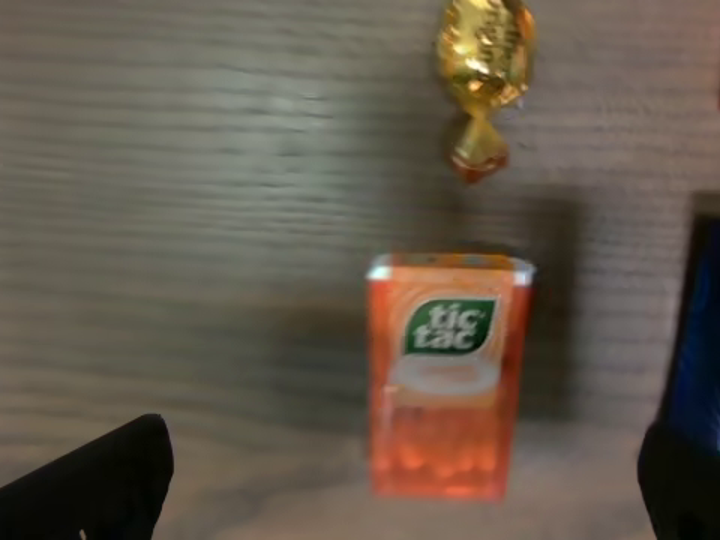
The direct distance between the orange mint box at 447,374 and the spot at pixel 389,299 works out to 1 in.
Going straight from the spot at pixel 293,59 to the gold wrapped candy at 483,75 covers 2 in.
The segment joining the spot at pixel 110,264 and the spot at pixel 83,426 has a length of 2 in.
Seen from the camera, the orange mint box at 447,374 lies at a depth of 4 in.
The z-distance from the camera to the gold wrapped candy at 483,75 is 4 in.
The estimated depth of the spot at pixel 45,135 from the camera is 5 in.
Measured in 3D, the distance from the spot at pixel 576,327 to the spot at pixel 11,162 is 6 in.
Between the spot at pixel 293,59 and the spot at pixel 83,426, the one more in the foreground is the spot at pixel 293,59.
